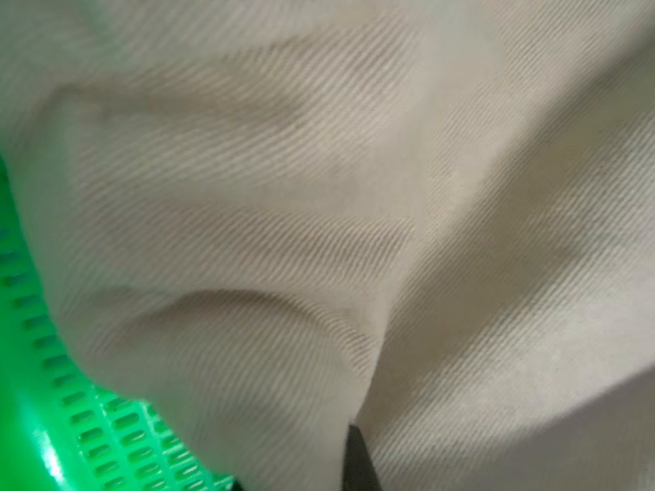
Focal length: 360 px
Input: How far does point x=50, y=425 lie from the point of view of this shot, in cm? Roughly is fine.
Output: 12
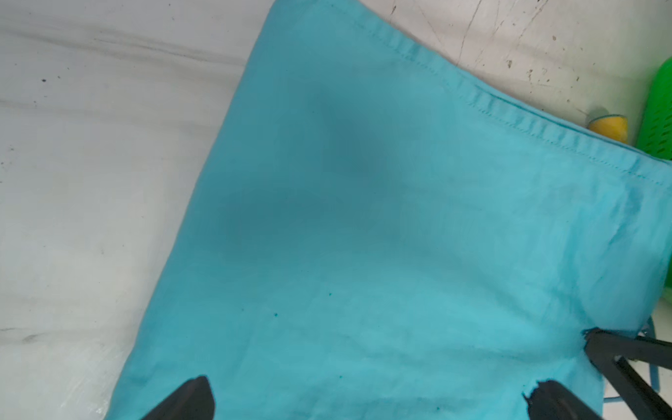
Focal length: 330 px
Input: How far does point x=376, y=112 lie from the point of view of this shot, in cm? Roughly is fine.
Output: 19
